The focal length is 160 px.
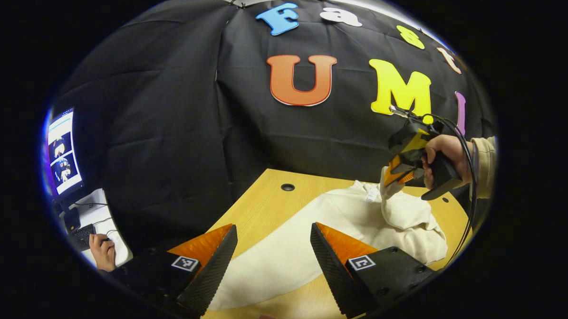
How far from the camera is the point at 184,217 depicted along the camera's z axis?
1.976 ft

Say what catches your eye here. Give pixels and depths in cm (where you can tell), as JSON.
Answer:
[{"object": "sweater", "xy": [334, 222], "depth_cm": 34.9}, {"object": "monitor", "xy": [63, 154]}]

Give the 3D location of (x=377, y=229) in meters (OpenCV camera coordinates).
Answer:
(0.254, 0.206, 0.310)

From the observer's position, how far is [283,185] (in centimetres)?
57.5

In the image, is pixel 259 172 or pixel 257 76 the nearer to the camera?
pixel 257 76

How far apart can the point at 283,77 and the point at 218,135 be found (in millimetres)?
437

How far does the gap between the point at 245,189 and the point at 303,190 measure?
402mm

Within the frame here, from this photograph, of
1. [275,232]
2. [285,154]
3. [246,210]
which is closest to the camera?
[275,232]

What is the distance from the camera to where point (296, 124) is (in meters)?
0.632

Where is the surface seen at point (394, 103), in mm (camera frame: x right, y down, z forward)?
(461, -268, 464)

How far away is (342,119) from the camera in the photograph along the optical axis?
22.67 inches

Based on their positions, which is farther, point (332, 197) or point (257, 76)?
point (257, 76)

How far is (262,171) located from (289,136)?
25.8cm

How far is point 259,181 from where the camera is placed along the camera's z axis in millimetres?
596

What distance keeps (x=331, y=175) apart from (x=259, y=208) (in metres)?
0.375

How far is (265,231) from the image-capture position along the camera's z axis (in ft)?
1.098

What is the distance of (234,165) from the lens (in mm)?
781

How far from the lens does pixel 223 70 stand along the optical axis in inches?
23.22
